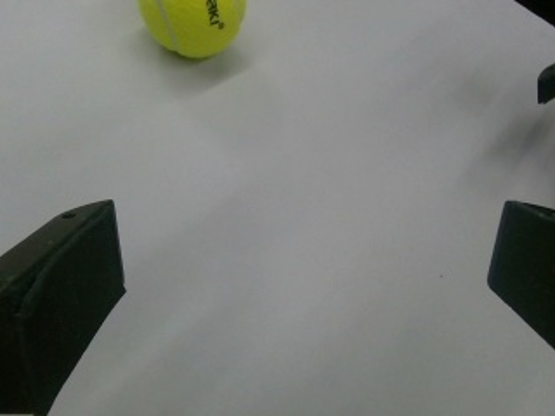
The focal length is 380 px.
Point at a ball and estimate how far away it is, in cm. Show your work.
Pixel: (193, 25)
Opposite edges: (148, 29), (240, 29)
Size in pixels = 240 - 148 = 92 px
Real size ≈ 5.5 cm
Distance = focal length * real size / size in pixels = 380 * 5.5 / 92 = 22.7 cm
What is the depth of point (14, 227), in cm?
17.8
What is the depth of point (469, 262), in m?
0.232
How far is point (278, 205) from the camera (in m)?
0.218
